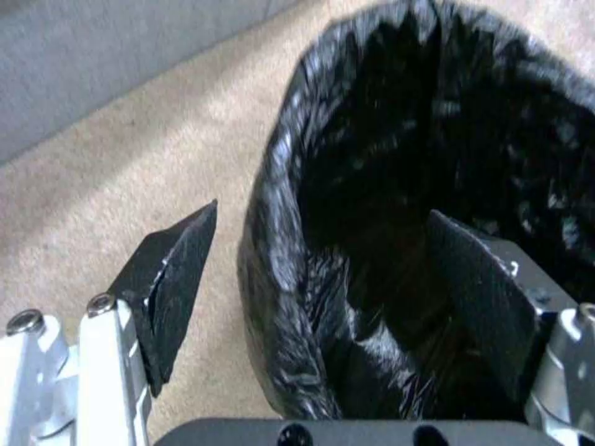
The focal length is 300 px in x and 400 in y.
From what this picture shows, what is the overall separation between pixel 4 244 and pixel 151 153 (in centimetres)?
18.1

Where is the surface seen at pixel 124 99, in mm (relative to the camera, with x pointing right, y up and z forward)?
(-249, 134, 433)

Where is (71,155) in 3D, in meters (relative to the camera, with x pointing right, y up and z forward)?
(-0.297, 0.067, 0.393)

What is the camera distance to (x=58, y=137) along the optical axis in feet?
1.29

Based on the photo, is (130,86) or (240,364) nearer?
(240,364)

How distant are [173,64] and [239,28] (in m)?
0.12

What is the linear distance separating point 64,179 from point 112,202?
0.06m

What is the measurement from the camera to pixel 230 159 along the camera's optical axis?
0.46 metres

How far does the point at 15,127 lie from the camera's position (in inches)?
13.40

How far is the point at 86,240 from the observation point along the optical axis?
0.37 m

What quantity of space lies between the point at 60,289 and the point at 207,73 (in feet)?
1.01

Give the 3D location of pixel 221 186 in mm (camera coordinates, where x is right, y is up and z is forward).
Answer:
(-109, 40, 438)

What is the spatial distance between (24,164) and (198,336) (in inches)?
10.74

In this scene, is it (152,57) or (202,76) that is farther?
(202,76)

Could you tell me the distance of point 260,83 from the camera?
1.683ft

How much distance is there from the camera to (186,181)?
427mm

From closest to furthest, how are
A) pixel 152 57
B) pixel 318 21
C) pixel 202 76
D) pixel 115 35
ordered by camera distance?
pixel 115 35 < pixel 152 57 < pixel 202 76 < pixel 318 21

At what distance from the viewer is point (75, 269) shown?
1.174ft

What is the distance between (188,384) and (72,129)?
298 millimetres

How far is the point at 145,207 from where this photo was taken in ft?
1.32

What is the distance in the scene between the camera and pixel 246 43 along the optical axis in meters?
0.53

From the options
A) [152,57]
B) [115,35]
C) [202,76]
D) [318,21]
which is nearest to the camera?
[115,35]

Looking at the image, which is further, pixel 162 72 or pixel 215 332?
pixel 162 72
